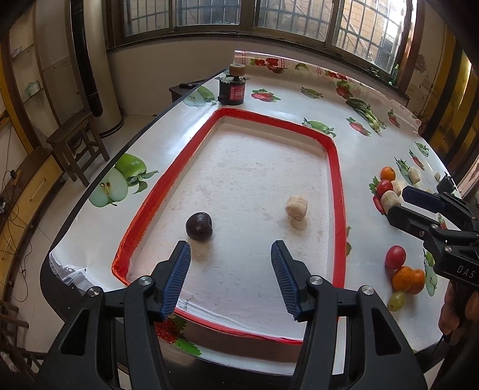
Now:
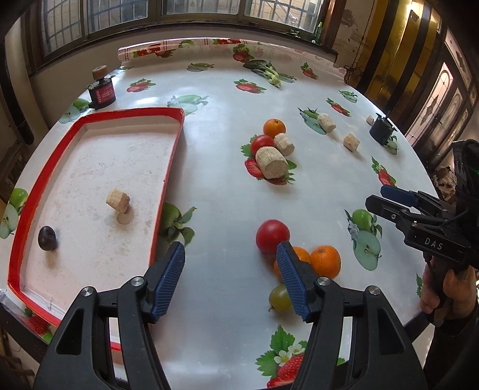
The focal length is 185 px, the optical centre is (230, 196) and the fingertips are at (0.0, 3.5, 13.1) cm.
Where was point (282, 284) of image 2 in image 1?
[396, 291]
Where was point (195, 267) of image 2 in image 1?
[353, 273]
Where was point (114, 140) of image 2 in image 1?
[265, 144]
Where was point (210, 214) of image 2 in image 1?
[358, 234]
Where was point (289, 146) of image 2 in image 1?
[399, 192]
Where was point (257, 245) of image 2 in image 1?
[386, 263]
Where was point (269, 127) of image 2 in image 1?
[387, 173]
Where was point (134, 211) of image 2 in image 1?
[306, 220]
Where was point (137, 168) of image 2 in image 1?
[301, 181]
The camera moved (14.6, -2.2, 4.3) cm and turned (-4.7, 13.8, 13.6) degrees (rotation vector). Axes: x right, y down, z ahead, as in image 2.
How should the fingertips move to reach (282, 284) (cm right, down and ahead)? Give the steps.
In image 1: (396, 291)
Lens distortion: too large to triangulate
Estimated depth: about 14.5 cm
Right of the camera: about 4.7 cm
Down from the camera: about 7.7 cm
Offset = (right, down, depth) - fingertips = (4.7, 7.7, 14.5) - (0.0, 3.5, 13.1) = (4.7, 4.2, 1.4) cm
Between the fingers? no
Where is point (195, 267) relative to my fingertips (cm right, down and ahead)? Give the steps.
In image 1: (353, 273)
Lens distortion: too large to triangulate
Estimated depth: about 16.0 cm
Right of the camera: about -3.2 cm
Down from the camera: about 6.5 cm
Offset = (right, down, depth) - fingertips = (-3.2, 6.5, 16.0) - (0.0, 3.5, 13.1) = (-3.2, 3.0, 2.9) cm
Between the fingers? no
